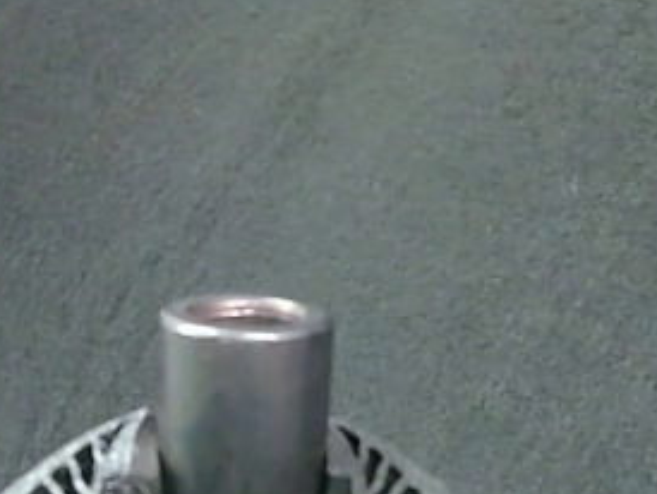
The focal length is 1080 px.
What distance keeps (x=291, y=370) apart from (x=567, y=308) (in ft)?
0.370

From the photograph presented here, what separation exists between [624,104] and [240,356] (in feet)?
0.510

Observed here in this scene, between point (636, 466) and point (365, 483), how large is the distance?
0.089 m

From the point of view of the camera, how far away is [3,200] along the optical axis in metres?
0.295

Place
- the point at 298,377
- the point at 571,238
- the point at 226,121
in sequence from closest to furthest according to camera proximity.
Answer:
the point at 298,377 < the point at 571,238 < the point at 226,121

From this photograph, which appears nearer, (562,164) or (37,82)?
(562,164)

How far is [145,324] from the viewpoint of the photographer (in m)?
0.250

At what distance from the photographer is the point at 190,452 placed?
0.117m

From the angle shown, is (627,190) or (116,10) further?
(116,10)

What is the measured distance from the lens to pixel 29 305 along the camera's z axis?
10.51 inches

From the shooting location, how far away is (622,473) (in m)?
0.191

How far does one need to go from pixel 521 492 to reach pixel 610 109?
3.68 inches

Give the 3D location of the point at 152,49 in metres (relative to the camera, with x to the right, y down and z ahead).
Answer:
(-0.051, -0.057, 0.315)

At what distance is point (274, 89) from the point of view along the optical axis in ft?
0.936

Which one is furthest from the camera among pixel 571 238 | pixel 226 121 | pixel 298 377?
pixel 226 121

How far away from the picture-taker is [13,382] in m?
0.253

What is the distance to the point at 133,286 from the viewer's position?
25.9 centimetres

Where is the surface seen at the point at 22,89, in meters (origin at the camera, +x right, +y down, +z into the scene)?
(-0.092, -0.047, 0.325)

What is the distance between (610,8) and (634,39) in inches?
0.52

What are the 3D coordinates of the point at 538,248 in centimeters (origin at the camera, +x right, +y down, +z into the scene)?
(4.4, 0.0, 22.7)

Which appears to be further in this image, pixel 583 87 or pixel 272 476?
pixel 583 87

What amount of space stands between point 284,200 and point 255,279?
24 millimetres

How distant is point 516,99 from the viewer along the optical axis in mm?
254
